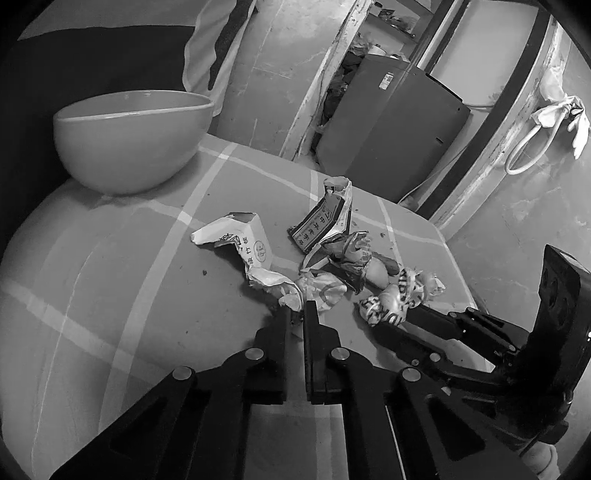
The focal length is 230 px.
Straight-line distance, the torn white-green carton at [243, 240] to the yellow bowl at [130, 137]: 9.3 cm.
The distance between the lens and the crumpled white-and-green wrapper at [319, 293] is 13.2 cm.
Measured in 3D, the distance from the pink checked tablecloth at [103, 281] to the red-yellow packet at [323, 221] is 14.4 cm.
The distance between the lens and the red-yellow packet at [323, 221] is 16.3 cm.
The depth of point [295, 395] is 10.1 cm.
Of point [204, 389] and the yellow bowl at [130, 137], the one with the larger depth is the yellow bowl at [130, 137].
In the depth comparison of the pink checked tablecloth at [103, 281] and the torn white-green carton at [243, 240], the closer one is the pink checked tablecloth.
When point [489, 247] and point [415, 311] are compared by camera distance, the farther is point [489, 247].
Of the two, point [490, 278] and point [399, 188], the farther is point [399, 188].
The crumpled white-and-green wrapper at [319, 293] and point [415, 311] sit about 8.2 cm from each other.
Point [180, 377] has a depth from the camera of 5.9 cm.
